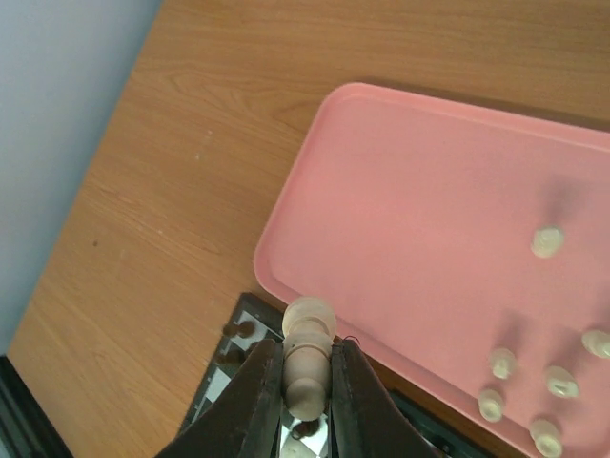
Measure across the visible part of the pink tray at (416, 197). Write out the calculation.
Actual size: about 22.6 cm
Edges: (425, 390), (482, 109)
Apparent size = sqrt((482 - 425)^2 + (390 - 109)^2) = 287 px
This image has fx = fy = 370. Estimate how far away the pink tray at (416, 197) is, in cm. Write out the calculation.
Distance = focal length * actual size / apparent size = 370 * 22.6 / 287 = 29.1 cm
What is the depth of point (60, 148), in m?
0.60
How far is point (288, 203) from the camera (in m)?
0.38
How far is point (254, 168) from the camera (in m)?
0.42
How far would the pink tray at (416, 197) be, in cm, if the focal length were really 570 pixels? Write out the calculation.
Distance = focal length * actual size / apparent size = 570 * 22.6 / 287 = 44.9 cm
